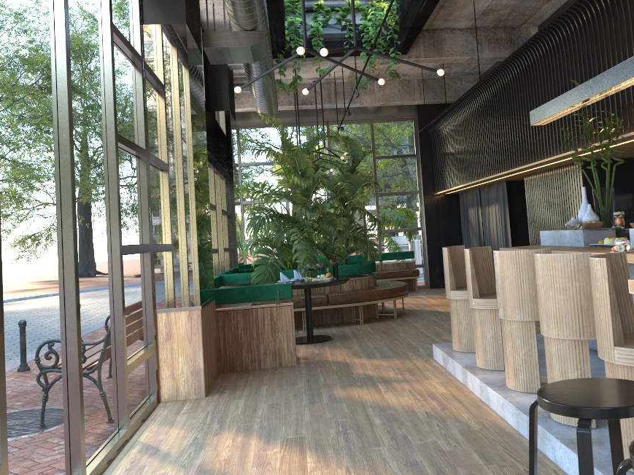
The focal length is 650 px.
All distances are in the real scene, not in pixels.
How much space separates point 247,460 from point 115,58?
311 centimetres

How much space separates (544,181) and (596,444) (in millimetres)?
6355

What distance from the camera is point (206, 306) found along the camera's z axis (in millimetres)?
6169

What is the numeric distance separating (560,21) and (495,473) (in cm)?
522

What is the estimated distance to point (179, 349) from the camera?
5782mm

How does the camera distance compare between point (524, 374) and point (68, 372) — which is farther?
point (524, 374)

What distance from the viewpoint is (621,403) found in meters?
2.06

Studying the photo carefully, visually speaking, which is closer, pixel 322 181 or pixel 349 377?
pixel 349 377

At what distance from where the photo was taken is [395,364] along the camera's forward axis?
641 centimetres

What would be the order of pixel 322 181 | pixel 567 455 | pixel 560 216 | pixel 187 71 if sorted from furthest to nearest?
pixel 322 181 > pixel 560 216 > pixel 187 71 > pixel 567 455

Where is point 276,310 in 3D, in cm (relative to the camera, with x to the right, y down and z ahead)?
(-41, 75, 681)

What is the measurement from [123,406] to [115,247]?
3.61 ft

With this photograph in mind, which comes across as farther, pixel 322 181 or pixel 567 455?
pixel 322 181

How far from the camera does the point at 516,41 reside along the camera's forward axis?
9942 mm

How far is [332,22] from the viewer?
10024 millimetres

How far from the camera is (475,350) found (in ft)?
19.3

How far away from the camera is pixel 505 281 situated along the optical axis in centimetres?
443

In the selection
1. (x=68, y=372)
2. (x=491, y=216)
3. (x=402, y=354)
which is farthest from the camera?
(x=491, y=216)

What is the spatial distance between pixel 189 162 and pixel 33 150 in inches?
94.5

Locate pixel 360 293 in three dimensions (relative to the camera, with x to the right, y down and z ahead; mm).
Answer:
(631, 802, 9296)

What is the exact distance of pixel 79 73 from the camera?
419 centimetres

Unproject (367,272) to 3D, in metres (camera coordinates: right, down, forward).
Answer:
(0.77, 0.54, 9.92)

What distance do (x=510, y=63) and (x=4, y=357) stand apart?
24.3 feet
